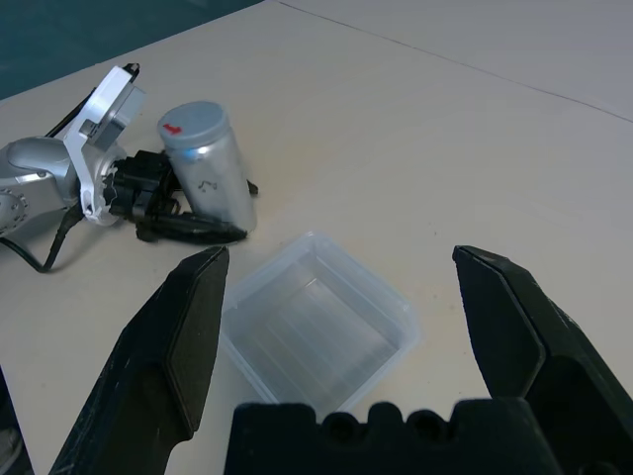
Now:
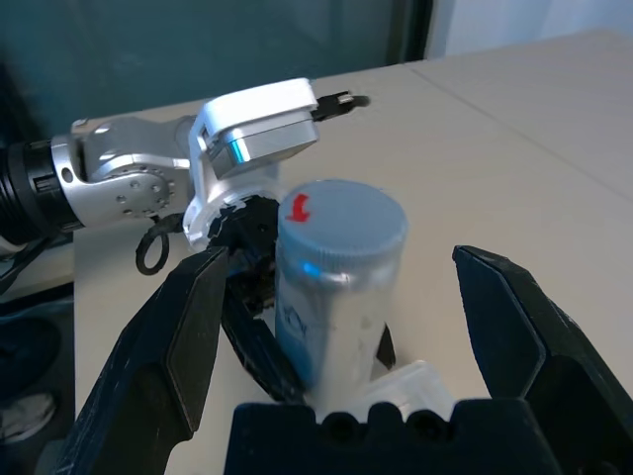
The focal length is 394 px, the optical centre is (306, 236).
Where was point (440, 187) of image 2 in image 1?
[328, 101]
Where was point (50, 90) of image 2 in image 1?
out of view
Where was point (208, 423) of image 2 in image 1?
hidden
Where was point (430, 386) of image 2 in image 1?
[336, 259]
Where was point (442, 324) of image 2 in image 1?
[345, 212]
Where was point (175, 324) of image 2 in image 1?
on the gripper
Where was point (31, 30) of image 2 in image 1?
out of view
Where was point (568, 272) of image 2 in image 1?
[448, 144]
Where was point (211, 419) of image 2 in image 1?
hidden
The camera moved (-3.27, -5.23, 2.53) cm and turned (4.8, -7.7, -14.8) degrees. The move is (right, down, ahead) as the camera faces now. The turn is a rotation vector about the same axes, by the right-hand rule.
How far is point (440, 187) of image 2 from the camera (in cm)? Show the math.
Match in image 1: (328, 101)
Lens distortion: small
Corrected for the turn = (328, 101) rotated by (-4.8, 7.7, 14.8) degrees = (410, 151)
Disparity in y = 151 - 187 = -36 px
Pixels from centre = 151 - 236 = -85 px
Depth = (focal length * move down - pixels from centre * move ahead) / disparity = (394 * (-5.23) - (-85) * 2.53) / (-36) = (-2060.62 - (-215.05)) / (-36) = -1845.57 / (-36) = 51.3 cm
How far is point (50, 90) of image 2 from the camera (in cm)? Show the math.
Match in image 1: out of view, so can't triangulate
Depth by eye ≈ 81.0 cm
